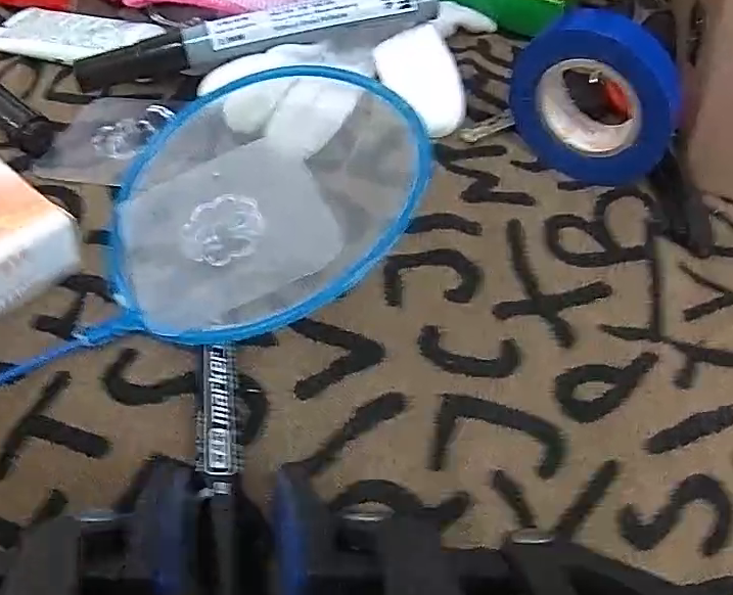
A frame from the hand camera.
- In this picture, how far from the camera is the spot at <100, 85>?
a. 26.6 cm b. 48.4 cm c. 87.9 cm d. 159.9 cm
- a
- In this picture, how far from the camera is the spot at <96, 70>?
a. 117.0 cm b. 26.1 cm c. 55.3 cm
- b
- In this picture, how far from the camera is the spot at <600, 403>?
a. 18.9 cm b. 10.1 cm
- a
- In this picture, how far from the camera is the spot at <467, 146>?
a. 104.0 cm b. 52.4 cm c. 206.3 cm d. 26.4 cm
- d
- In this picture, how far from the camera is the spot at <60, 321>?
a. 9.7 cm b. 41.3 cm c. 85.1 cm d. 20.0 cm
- d
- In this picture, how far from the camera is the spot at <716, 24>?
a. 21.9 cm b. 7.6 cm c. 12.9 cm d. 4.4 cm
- a
